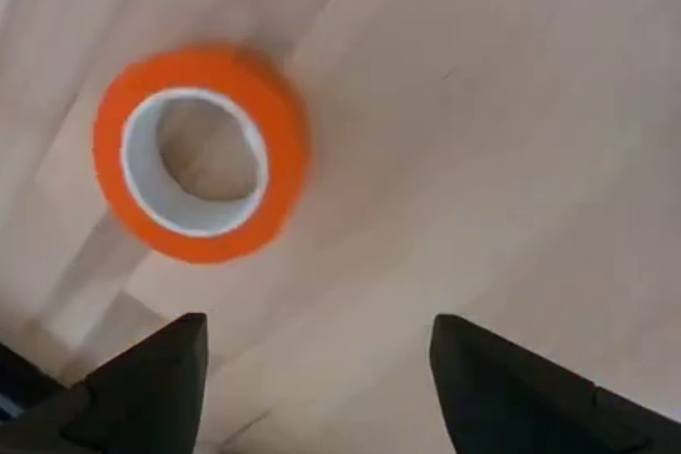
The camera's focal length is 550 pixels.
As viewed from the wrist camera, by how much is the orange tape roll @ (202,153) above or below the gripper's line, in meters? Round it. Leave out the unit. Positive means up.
0.02
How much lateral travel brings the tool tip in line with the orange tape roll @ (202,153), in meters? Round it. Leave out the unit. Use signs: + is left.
0.03
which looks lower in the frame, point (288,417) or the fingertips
point (288,417)
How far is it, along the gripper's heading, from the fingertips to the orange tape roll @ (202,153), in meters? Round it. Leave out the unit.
0.08
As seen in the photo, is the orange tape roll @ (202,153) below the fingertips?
no
